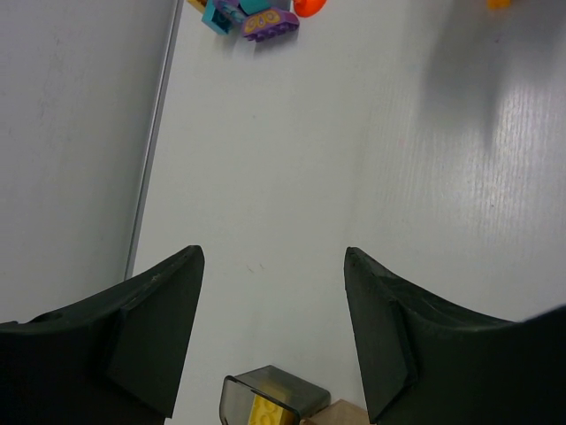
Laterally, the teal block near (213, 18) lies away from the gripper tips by 3 in to the left.
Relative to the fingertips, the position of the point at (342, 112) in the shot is higher.
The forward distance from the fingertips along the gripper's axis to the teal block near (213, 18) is 15 in.
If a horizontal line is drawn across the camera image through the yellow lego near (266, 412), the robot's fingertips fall above it.
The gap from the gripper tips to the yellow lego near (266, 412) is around 8 in.
